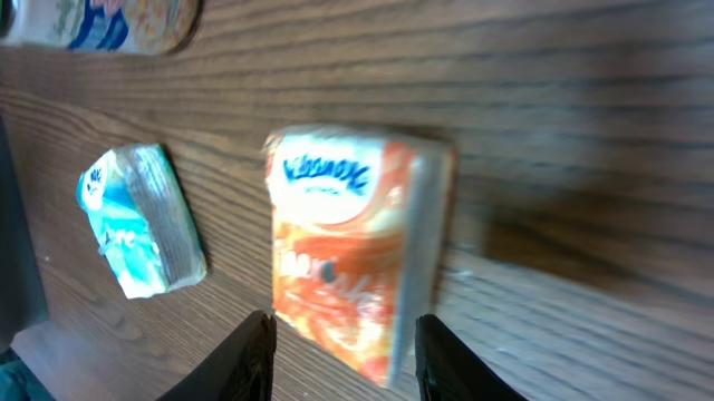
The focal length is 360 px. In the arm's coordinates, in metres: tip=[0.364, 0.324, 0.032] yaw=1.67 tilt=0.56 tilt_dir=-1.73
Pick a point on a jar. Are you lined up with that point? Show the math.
Jar: pixel (145, 27)
Spot straight below the gripper: (372, 311)
Gap right in the image: about -0.103 m
Gap up in the image: about 0.084 m
Image right, in the arm's axes = (cos(yaw), sin(yaw)) = (cos(1.67), sin(1.67)) = (-0.099, 0.995)
Image up, in the arm's axes = (-sin(yaw), cos(yaw)) = (-0.995, -0.099)
Move = gap right * image right + gap up * image up = -0.103 * (-0.099, 0.995) + 0.084 * (-0.995, -0.099) = (-0.073, -0.111) m
Goal = tip + move = (0.364, 0.324) + (-0.073, -0.111) = (0.291, 0.213) m
Distance to move = sqrt((-0.073)^2 + (-0.111)^2) = 0.133 m
Lined up (within 0.02 m)? 0.133 >= 0.02, so no
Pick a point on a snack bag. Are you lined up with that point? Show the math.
Snack bag: pixel (360, 178)
Spot straight below the gripper: (372, 311)
Gap right in the image: about -0.004 m
Gap up in the image: about 0.039 m
Image right, in the arm's axes = (cos(yaw), sin(yaw)) = (cos(1.67), sin(1.67)) = (-0.099, 0.995)
Image up, in the arm's axes = (-sin(yaw), cos(yaw)) = (-0.995, -0.099)
Move = gap right * image right + gap up * image up = -0.004 * (-0.099, 0.995) + 0.039 * (-0.995, -0.099) = (-0.038, -0.008) m
Goal = tip + move = (0.364, 0.324) + (-0.038, -0.008) = (0.326, 0.316) m
Distance to move = sqrt((-0.038)^2 + (-0.008)^2) = 0.039 m
Lined up (within 0.02 m)? 0.039 >= 0.02, so no
